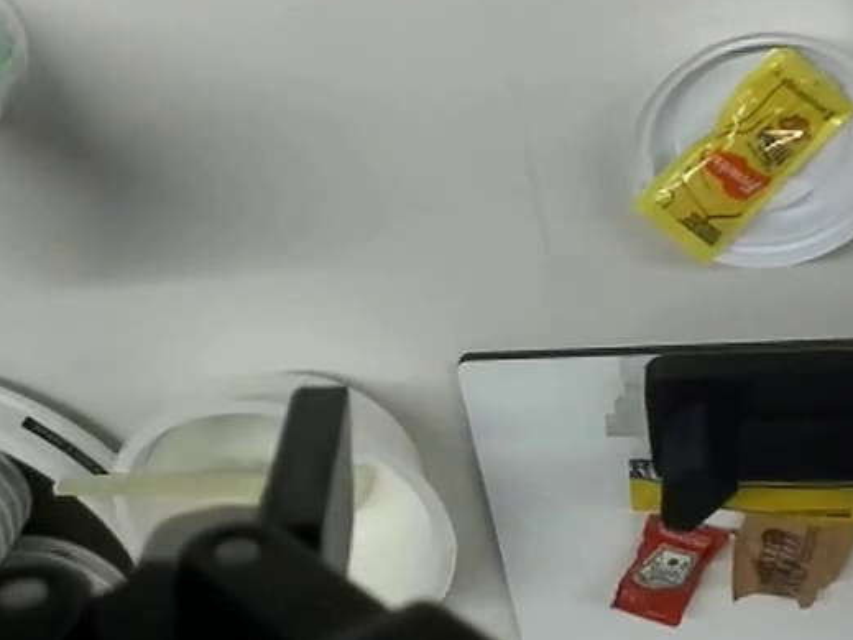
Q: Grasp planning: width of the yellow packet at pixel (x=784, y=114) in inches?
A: 1.3
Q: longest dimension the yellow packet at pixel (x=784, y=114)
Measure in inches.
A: 3.1
